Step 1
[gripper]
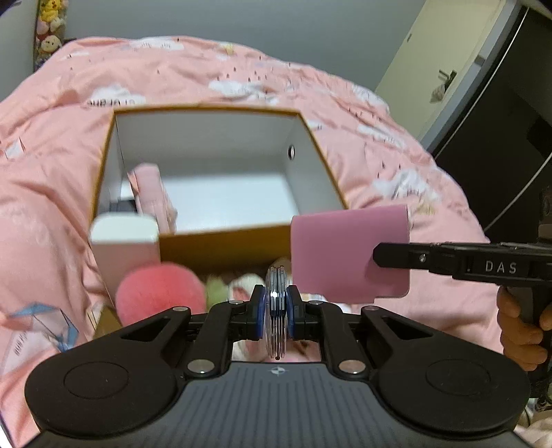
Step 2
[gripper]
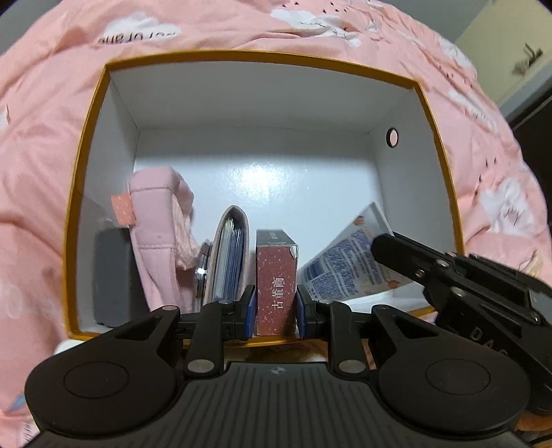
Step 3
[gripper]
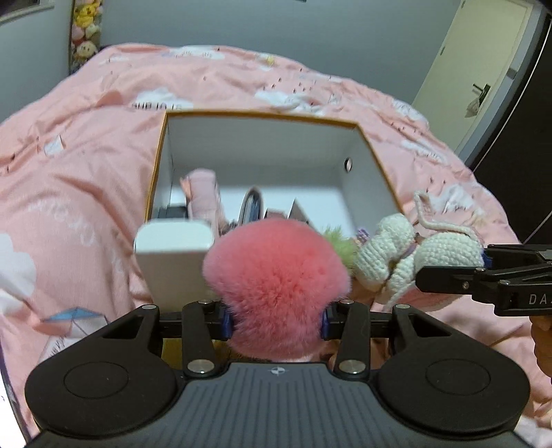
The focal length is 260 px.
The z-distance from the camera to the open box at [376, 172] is 13.7 in.
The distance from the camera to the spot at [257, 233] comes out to 5.0 in.
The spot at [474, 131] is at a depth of 63.3 in.
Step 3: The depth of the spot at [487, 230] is 11.8 in.
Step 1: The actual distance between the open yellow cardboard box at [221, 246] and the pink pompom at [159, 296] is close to 4.0 in.
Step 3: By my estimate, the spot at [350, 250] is 6.4 in from the camera.
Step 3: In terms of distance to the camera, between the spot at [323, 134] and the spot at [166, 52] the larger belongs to the spot at [166, 52].
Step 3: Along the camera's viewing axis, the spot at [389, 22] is 62.6 in out.
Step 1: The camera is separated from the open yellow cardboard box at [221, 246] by 10.5 in.
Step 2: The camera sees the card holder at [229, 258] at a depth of 6.3 in.
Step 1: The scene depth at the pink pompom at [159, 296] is 7.0 in.
